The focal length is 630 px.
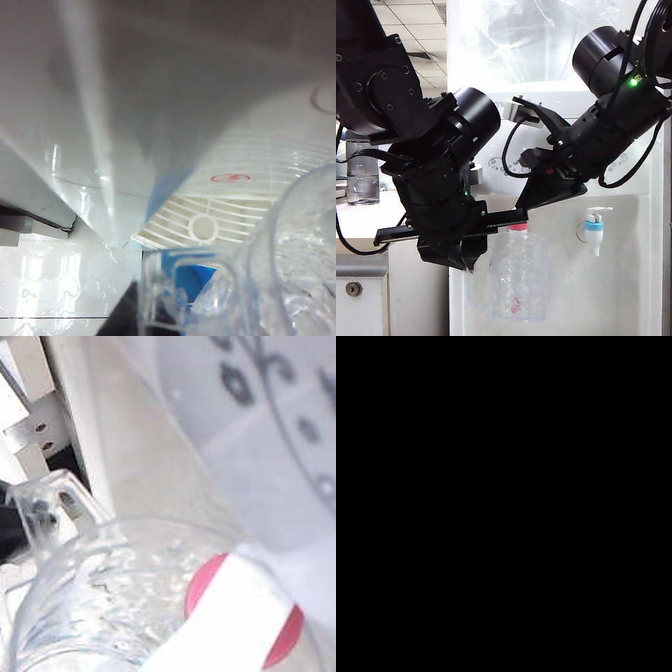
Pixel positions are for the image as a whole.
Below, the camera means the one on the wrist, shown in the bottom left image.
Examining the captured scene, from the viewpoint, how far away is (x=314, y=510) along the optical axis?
0.266 ft

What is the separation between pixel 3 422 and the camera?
414mm

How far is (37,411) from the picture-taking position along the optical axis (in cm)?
45.2

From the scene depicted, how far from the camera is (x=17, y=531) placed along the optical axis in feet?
0.562

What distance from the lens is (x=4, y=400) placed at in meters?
0.414

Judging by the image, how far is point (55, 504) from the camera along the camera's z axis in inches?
7.11
